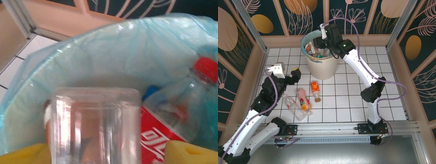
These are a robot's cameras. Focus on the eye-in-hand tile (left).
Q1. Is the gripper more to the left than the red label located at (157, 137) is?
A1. Yes.

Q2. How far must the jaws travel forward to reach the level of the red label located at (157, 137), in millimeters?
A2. Roughly 88 millimeters.

